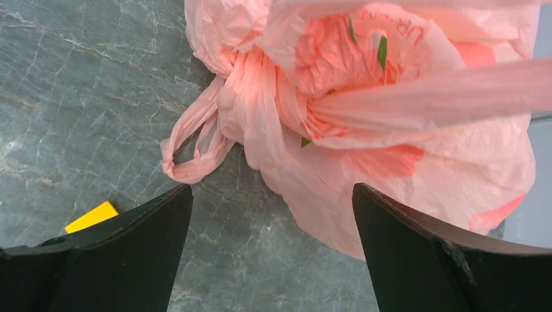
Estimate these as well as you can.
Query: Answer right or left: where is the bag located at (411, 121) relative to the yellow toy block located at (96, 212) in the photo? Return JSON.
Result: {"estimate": "right"}
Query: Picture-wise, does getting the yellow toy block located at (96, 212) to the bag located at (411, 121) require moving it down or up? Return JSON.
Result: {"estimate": "up"}
